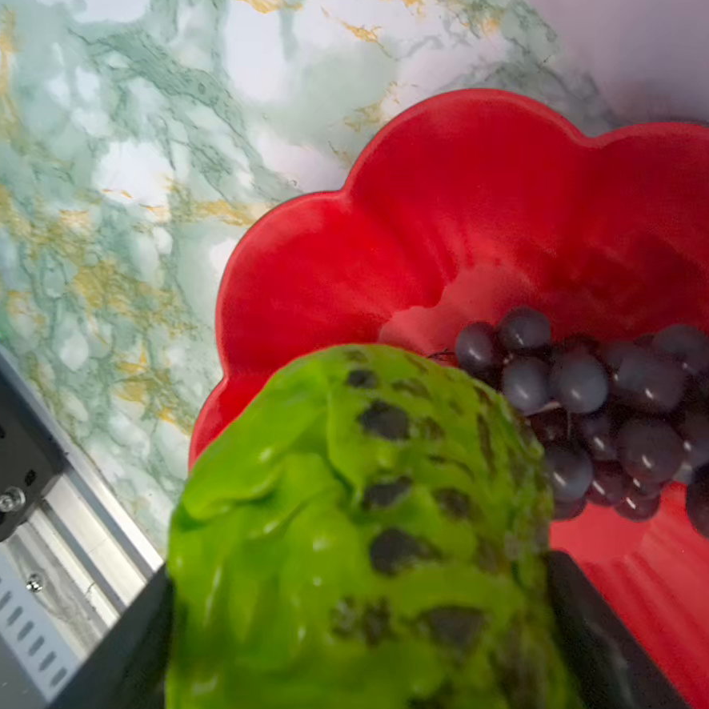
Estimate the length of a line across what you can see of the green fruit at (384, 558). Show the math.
Real size ≈ 5.6 cm
Edge pixels: (168, 558), (542, 558)
Apparent size = 542 − 168 = 374 px
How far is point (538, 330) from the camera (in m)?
0.191
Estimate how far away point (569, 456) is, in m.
0.171
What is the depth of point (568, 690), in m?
0.067
